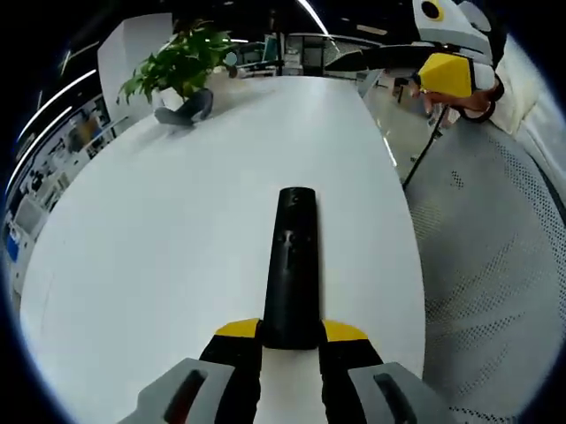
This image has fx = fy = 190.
Is the distance from the camera to the black remote control smaller than the distance from the camera to point (160, 218)? If it isn't there, say "N/A".
Yes
how far away is the white table at (177, 230) from the camera in this shot
If it isn't there, say "N/A".
The z-distance from the camera to the white table at (177, 230) is 0.175 metres.
What's the distance to point (210, 81) from the camera position?
Relative to the camera, point (210, 81) sits at a depth of 0.361 metres.
